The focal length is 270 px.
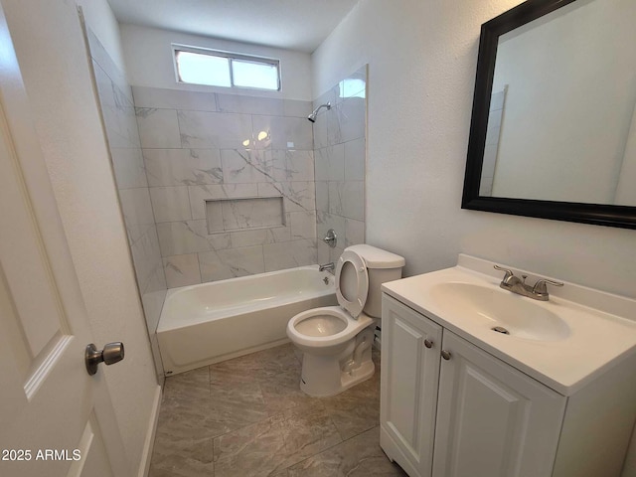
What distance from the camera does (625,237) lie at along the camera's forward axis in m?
0.83

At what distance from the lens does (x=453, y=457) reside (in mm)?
929

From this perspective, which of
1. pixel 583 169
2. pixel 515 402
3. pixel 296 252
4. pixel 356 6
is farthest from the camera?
pixel 296 252

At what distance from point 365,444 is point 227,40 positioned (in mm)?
3066

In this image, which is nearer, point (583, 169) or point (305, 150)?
point (583, 169)

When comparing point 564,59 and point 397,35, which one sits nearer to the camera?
point 564,59

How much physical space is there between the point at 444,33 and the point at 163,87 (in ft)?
6.91

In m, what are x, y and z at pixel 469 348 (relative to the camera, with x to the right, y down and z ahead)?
(0.45, 0.33, 0.81)

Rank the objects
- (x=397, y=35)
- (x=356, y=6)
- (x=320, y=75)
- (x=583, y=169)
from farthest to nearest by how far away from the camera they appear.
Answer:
(x=320, y=75) → (x=356, y=6) → (x=397, y=35) → (x=583, y=169)

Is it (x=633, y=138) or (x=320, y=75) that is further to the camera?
(x=320, y=75)

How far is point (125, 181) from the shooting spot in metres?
1.65

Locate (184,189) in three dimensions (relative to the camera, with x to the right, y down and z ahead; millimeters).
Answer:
(-1184, -436, 2412)

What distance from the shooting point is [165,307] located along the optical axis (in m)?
2.22

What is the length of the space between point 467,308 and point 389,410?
0.59 metres

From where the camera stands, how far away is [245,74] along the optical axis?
2.51 metres

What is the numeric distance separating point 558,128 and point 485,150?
26cm

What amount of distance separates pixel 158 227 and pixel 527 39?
2.64 metres

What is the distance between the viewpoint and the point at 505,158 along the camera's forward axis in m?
1.12

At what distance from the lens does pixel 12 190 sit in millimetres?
434

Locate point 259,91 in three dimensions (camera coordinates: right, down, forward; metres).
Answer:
(-0.54, -1.36, 2.52)

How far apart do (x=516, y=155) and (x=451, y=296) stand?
62 centimetres

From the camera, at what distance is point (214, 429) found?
1.52 m

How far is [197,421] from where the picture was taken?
62.0 inches
